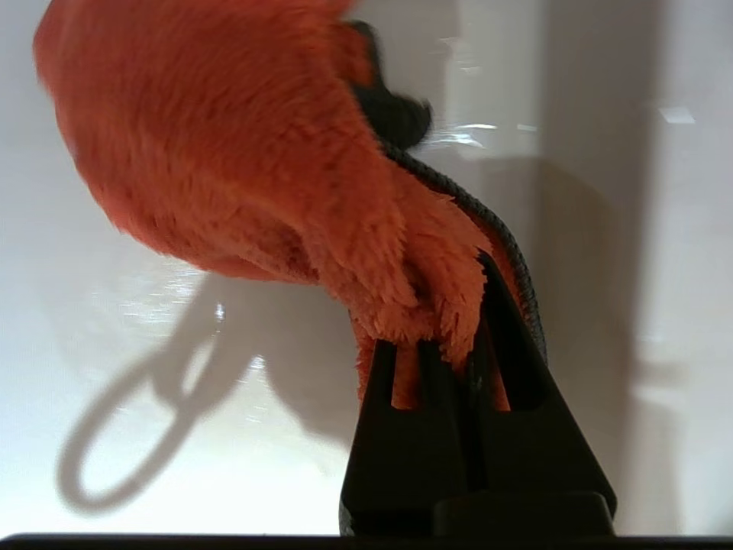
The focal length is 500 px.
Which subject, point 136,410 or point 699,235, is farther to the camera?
point 699,235

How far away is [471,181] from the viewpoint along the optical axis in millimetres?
181

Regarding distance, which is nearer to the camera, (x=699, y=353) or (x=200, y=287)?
(x=200, y=287)

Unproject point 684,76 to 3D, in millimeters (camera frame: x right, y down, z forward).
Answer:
(137, -86, 205)

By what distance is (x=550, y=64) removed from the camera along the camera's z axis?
177 millimetres

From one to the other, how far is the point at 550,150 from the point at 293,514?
0.559ft

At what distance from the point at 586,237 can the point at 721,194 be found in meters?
0.094

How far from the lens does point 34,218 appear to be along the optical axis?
0.159 meters

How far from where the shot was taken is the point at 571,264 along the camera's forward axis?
0.661ft

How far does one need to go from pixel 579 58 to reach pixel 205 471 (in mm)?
205

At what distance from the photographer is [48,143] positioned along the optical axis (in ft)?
0.514

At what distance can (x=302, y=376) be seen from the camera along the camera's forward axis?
0.597 feet

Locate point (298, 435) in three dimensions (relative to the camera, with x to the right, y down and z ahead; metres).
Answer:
(-0.025, 0.060, 0.185)

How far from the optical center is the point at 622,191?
7.72 inches

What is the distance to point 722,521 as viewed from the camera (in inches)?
10.75

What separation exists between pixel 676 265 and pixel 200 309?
0.225 metres

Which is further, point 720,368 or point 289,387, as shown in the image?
point 720,368

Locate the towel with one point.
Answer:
[237, 161]
